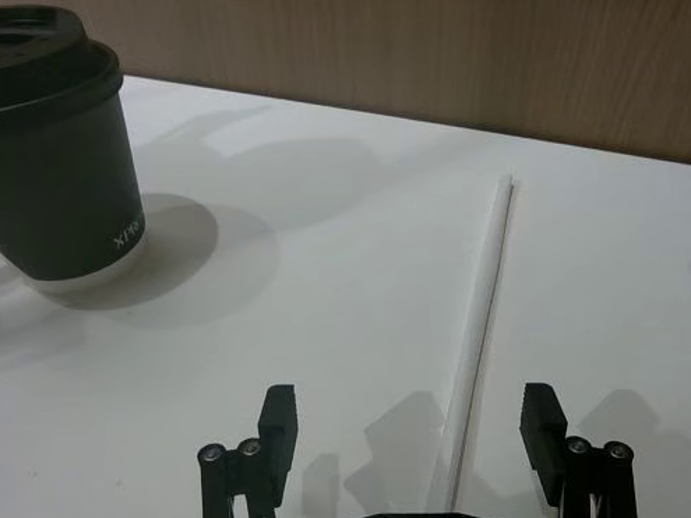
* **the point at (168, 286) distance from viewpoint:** 0.270 m
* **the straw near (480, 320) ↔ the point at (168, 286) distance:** 0.150 m
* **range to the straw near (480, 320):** 0.248 m
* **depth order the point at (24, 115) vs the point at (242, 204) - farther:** the point at (242, 204)
